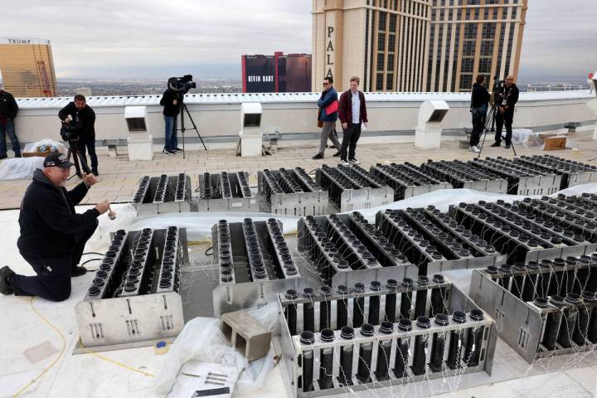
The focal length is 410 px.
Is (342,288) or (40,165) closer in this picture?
(342,288)

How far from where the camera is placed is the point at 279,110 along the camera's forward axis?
34.7 feet

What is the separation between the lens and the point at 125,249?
4.01 metres

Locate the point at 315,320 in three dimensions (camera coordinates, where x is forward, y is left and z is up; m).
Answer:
(3.15, -0.13, -0.93)

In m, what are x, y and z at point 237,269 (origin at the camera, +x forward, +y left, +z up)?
(4.09, 0.60, -0.70)

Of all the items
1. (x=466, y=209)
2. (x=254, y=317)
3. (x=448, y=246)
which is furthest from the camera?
(x=466, y=209)

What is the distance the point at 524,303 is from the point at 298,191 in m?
3.12

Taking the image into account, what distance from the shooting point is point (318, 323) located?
123 inches

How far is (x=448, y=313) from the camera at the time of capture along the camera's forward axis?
3160 mm

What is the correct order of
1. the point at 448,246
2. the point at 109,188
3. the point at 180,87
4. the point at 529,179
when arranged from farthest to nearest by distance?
the point at 180,87 > the point at 109,188 > the point at 529,179 > the point at 448,246

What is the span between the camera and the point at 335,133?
9672mm

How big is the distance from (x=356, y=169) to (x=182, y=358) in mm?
4328

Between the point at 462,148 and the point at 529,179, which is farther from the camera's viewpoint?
the point at 462,148

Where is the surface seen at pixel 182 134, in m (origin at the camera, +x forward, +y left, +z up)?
(9.45, 2.64, 1.47)

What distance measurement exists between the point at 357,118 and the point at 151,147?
4635mm

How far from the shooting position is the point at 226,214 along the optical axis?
5.11 m

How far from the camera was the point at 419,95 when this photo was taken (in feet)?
38.7

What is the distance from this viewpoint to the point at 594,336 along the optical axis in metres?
2.96

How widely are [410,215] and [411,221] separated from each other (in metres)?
0.09

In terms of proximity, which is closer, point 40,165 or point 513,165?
point 513,165

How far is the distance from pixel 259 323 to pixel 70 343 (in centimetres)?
144

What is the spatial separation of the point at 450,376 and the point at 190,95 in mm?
9674

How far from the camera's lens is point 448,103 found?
455 inches
